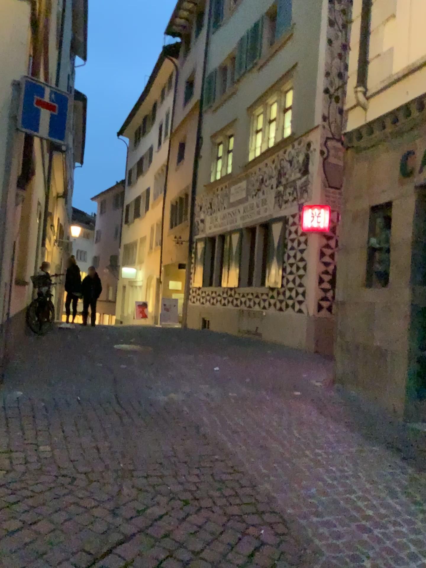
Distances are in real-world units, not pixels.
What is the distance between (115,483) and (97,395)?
192cm

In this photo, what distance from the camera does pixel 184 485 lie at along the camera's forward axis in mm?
3010

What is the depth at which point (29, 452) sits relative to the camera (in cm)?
320

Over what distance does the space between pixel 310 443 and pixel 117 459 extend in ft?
5.59

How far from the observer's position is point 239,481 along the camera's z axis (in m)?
3.18

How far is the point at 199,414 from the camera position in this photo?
4531 mm

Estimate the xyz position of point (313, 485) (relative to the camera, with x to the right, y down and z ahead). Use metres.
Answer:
(0.70, 1.45, 3.25)

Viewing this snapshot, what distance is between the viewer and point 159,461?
3338 millimetres

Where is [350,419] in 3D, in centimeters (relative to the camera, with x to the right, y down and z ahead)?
(141, 144, 473)

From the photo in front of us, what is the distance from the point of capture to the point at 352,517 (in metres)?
2.89

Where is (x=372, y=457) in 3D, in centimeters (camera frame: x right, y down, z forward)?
(133, 148, 385)

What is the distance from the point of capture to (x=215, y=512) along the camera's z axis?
2732 mm

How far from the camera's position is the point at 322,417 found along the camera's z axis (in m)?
4.77

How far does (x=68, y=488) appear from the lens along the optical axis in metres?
2.78
